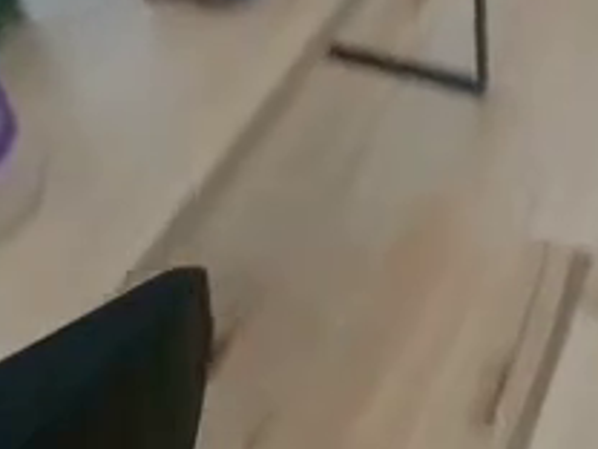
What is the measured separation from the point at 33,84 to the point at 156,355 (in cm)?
23.4

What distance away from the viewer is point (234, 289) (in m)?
0.427

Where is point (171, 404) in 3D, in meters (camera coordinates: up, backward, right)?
(-0.018, -0.097, -0.013)

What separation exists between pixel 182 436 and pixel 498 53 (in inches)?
17.09

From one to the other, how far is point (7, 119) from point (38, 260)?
0.039 m

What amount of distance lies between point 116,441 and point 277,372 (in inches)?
12.39

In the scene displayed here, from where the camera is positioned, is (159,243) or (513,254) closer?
(159,243)

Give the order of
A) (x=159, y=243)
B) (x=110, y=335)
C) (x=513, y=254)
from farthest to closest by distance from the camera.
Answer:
(x=513, y=254) > (x=159, y=243) > (x=110, y=335)

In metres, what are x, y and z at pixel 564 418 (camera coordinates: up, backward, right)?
(-0.075, -0.361, 0.104)

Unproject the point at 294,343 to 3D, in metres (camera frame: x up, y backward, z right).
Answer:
(-0.050, -0.404, -0.001)

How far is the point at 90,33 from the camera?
320 millimetres

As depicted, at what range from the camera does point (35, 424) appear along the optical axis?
0.072 meters

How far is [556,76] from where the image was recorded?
1.582ft

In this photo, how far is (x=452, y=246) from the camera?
42.3 centimetres

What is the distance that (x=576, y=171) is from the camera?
0.439 m

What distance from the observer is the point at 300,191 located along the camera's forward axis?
0.459m

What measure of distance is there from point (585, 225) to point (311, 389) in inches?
5.70

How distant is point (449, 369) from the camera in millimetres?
383

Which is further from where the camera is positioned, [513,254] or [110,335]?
[513,254]

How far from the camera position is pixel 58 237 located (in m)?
0.262

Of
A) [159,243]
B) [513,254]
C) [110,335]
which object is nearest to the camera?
[110,335]

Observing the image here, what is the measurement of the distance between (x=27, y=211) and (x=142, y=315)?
7.35 inches
